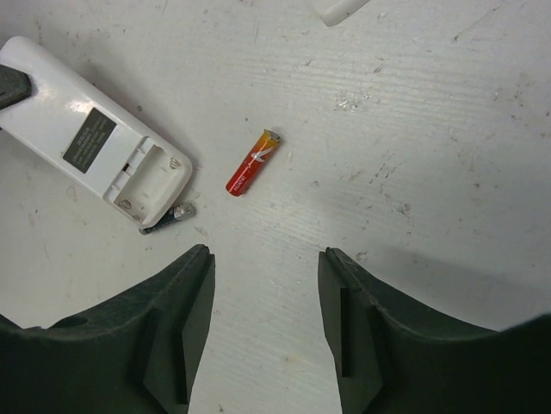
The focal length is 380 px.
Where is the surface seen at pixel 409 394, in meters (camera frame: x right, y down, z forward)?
(0.022, 0.030, 0.061)

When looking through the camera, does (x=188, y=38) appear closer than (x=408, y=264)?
No

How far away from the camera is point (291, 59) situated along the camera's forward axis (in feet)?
0.663

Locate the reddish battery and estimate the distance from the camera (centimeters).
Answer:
(253,164), 21.0 centimeters

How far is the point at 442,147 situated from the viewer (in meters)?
0.178

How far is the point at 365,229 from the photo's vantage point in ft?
0.652

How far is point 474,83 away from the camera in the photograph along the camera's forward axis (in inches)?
6.65

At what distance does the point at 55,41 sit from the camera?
273 millimetres

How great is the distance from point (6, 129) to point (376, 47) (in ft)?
0.729

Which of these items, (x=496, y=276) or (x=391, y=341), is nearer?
(x=391, y=341)

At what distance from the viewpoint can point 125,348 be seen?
6.3 centimetres

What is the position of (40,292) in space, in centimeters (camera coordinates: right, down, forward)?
(-20.6, 7.5, 32.2)

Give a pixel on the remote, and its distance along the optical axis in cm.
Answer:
[74, 133], 22.4 cm

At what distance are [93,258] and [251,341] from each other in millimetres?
143

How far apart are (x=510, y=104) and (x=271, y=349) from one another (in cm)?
18.4

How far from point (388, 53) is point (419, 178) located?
0.063m

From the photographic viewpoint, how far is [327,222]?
0.207 meters

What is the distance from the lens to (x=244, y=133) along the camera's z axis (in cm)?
22.0

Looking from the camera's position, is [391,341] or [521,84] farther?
[521,84]
